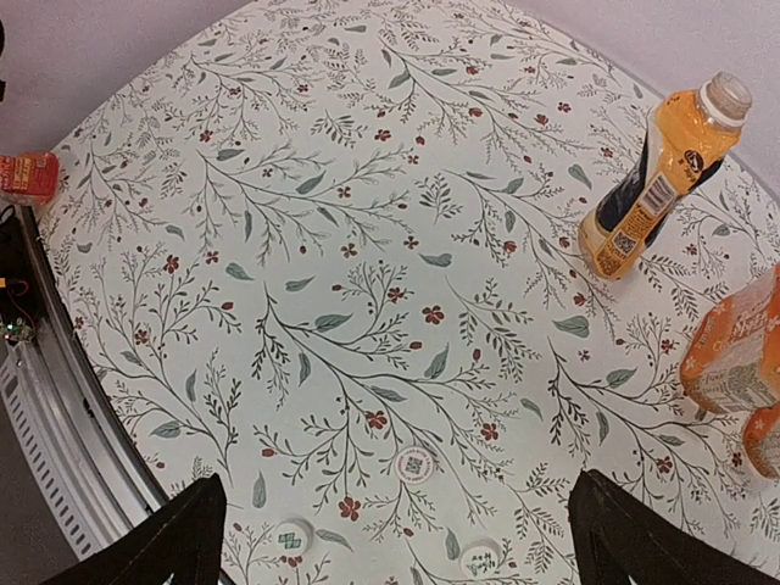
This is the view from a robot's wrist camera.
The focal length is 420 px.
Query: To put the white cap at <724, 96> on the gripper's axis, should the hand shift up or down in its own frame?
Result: up
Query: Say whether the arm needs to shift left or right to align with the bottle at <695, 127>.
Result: right
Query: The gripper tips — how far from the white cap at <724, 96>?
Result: approximately 24.3cm
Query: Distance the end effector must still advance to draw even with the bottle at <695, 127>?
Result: approximately 13.1cm
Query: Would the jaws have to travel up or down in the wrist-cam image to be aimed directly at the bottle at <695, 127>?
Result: up
